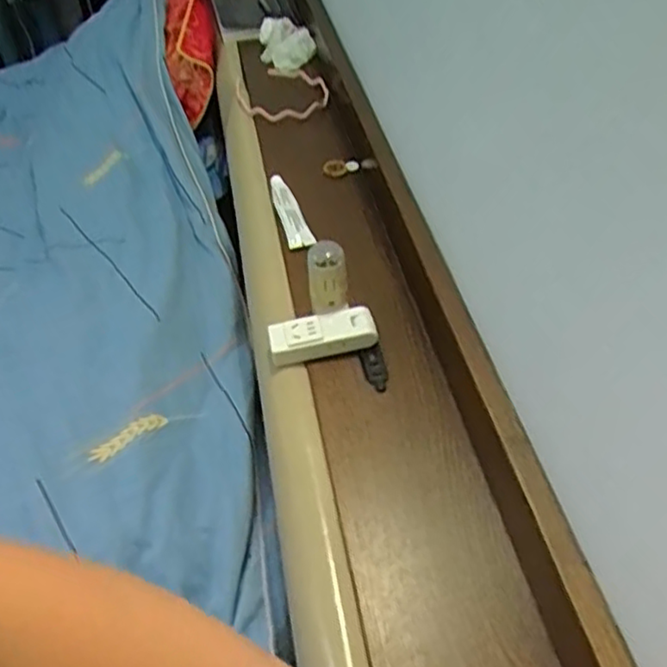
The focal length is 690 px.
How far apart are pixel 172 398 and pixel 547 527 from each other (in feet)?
1.638

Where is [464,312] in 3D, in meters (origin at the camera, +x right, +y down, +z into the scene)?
(0.108, -0.018, 0.572)

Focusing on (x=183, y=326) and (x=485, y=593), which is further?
(x=183, y=326)

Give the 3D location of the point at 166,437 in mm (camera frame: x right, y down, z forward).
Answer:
(-185, 115, 766)

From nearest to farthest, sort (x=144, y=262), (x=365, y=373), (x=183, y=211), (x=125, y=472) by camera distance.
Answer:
(x=365, y=373) → (x=125, y=472) → (x=144, y=262) → (x=183, y=211)

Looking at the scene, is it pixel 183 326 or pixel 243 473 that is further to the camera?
pixel 183 326

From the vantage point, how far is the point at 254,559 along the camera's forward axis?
26.93 inches

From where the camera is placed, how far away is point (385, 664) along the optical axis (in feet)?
1.404

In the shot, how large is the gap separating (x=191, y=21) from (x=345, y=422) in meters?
0.876

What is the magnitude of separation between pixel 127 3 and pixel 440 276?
111.0 centimetres

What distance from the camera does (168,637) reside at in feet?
0.839

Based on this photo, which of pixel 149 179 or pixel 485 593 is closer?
pixel 485 593

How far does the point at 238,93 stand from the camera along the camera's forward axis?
3.228ft

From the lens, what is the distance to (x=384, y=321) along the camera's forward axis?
63.9cm

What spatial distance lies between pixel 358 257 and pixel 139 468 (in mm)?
317

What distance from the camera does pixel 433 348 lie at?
0.627m

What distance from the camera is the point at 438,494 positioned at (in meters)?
0.512

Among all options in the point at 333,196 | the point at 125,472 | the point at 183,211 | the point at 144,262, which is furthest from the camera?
the point at 183,211

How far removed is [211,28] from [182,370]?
0.621 meters

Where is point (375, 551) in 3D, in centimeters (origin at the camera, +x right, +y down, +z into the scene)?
(2.9, 15.2, 48.1)

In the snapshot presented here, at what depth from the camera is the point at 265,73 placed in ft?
3.392

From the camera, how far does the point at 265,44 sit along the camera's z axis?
41.74 inches
